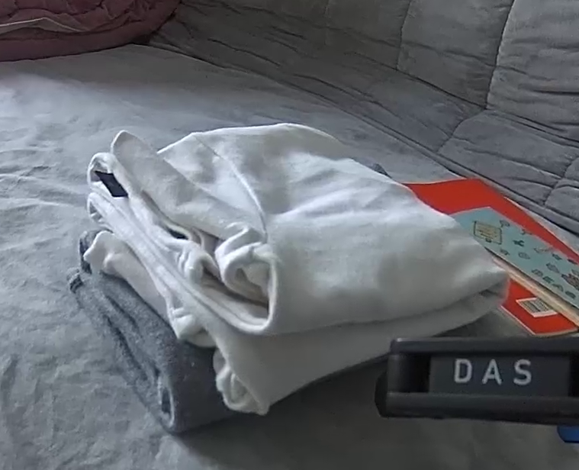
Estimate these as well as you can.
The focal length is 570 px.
[request] Is the camera more than 40 centimetres away from pixel (98, 246)?
[reply] No.
[request] Distance from camera to pixel (577, 362): does it exceed 9 centimetres?
[reply] Yes.
[request] how far is it pixel (98, 246) to pixel (237, 268)
Tell me briefly.
[reply] Roughly 9.6 centimetres.
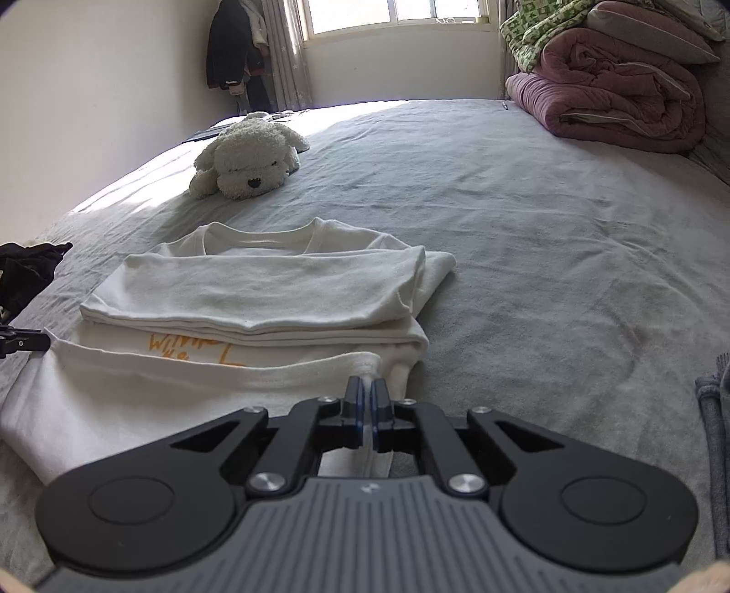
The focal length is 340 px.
[request] Is the camera more than 9 centimetres away from pixel (300, 456)?
[reply] No.
[request] Distance from camera to pixel (370, 24): does it exceed 90 centimetres?
[reply] Yes.
[request] how far is it pixel (467, 186) to pixel (370, 24)
Tell me briefly.
[reply] Roughly 238.1 centimetres.
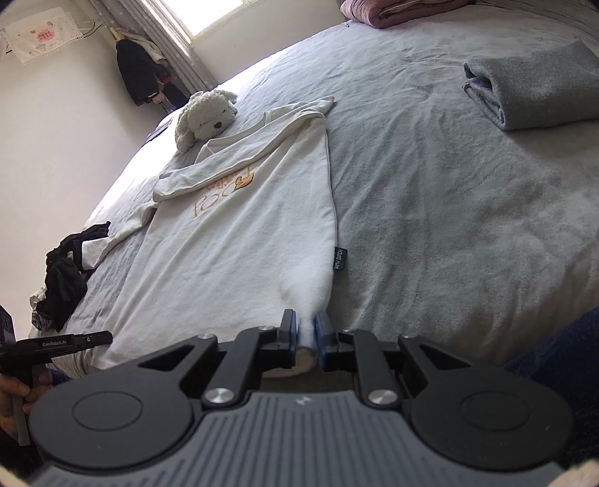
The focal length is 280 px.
[request] Is the camera more than 90 centimetres away from pixel (112, 99)?
[reply] Yes.
[request] Distance from camera to pixel (315, 87): does it exceed 40 centimetres?
[reply] Yes.
[request] how far is it pixel (471, 362) to pixel (300, 133)
Tell me briefly.
[reply] Roughly 37.9 centimetres.
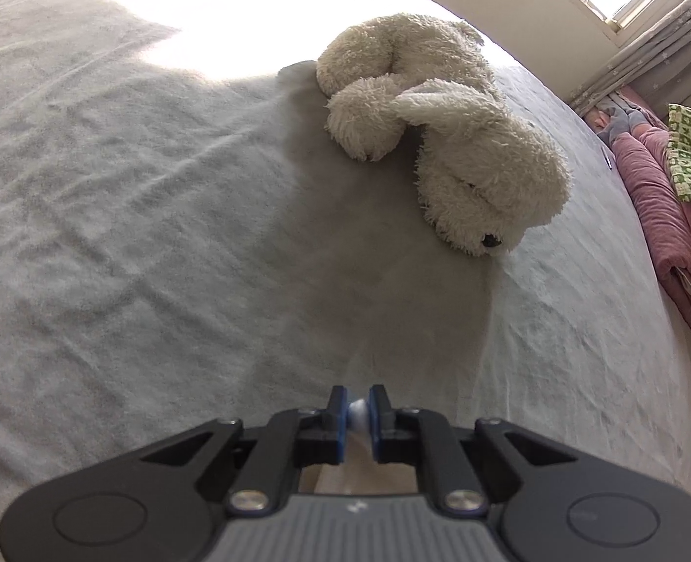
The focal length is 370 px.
[request] Is the camera more than 50 centimetres away from pixel (520, 372)?
[reply] No.
[request] Distance from camera to pixel (149, 549): does it exceed 9.2 centimetres?
[reply] No.
[request] how far is it pixel (347, 107) to pixel (104, 319)
Tell me briefly.
[reply] Roughly 22.4 centimetres.
